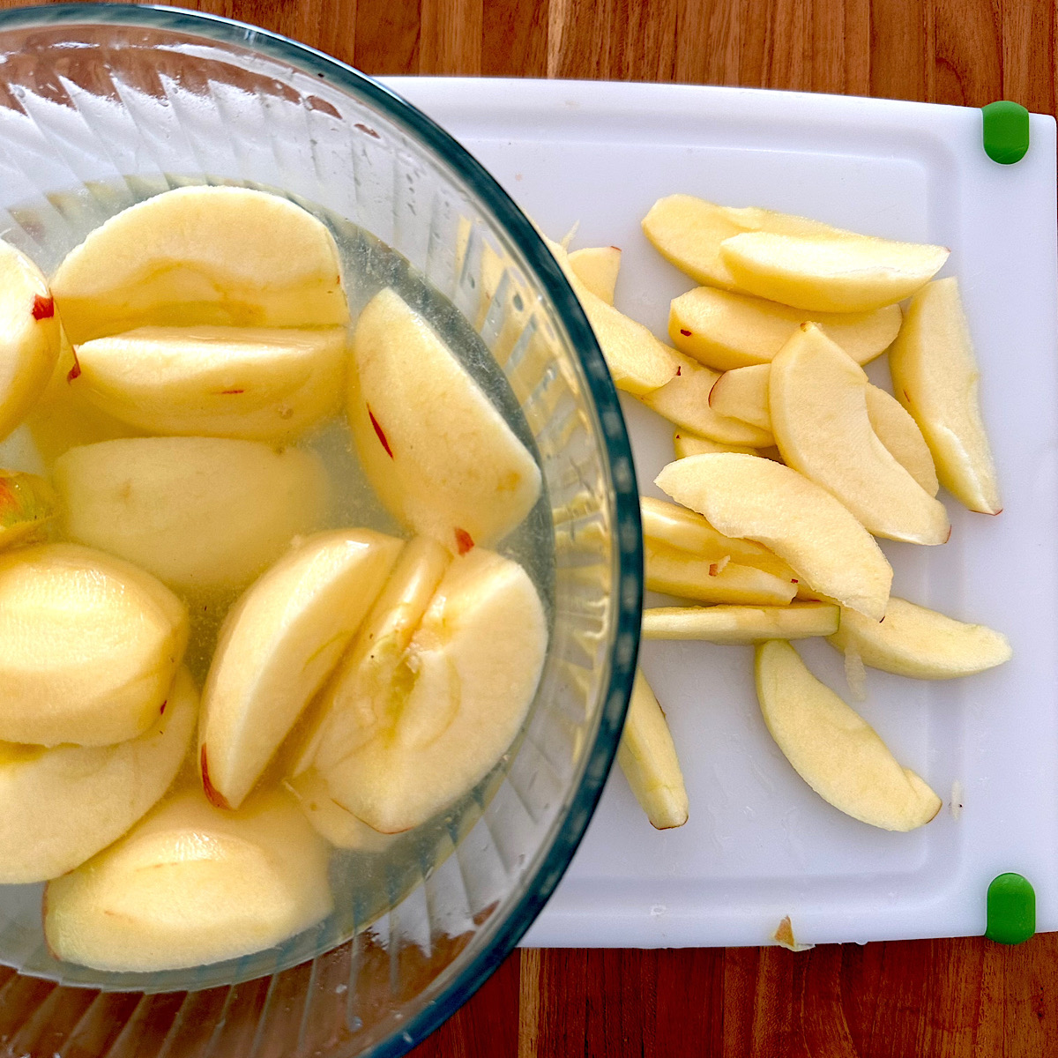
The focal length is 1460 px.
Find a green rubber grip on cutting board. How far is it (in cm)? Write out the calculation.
Position in the image: (1010, 909)
Opposite edges: (1009, 942), (1012, 872)
Apparent span = sqrt((1012 - 1009)**2 + (942 - 872)**2) = 70 px
Actual span ~ 2.2 cm
Distance = focal length * actual span / apparent span = 1460 * 2.2 / 70 = 45.9 cm
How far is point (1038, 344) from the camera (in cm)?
45.0
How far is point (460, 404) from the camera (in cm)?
33.9
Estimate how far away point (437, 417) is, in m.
0.34
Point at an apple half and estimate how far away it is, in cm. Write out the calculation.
Position in the image: (202, 266)
Opposite edges: (52, 279), (338, 256)
Apparent span = sqrt((338 - 52)**2 + (279 - 256)**2) = 287 px
Actual span ~ 6.7 cm
Distance = focal length * actual span / apparent span = 1460 * 6.7 / 287 = 34.1 cm
